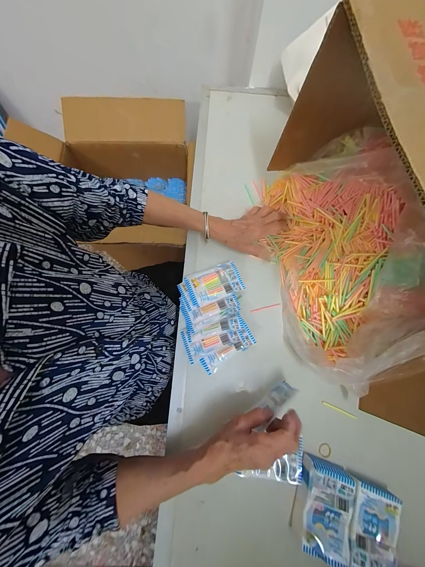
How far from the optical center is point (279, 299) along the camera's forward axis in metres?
0.418

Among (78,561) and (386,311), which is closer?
(386,311)

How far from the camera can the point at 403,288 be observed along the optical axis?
0.305m

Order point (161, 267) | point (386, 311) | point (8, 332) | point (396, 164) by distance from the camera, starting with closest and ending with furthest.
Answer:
point (8, 332) → point (386, 311) → point (396, 164) → point (161, 267)

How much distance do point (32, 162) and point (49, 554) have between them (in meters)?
0.428

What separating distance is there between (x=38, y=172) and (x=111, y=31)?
862 mm

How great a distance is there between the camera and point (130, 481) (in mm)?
287

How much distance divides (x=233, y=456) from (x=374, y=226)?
1.494 feet

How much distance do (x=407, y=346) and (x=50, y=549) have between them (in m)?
0.482

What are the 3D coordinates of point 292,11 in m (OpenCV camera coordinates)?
(0.221, -0.746, 0.556)

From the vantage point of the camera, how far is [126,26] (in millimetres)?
661

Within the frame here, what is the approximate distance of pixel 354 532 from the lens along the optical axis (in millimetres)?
302

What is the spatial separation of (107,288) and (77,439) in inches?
7.28

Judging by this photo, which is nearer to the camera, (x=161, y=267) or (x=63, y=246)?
(x=63, y=246)

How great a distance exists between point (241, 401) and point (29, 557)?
303mm

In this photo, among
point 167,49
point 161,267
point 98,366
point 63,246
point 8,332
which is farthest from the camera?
point 167,49

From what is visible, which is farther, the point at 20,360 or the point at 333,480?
the point at 333,480

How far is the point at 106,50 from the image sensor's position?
27.85 inches

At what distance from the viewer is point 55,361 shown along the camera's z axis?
0.658ft

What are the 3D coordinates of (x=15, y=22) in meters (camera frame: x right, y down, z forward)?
(-0.383, -0.507, 0.394)

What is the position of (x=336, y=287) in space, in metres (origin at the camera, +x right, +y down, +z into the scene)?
(0.235, 0.008, 0.385)

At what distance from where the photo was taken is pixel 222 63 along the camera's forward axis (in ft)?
2.347

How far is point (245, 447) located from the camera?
0.867 feet
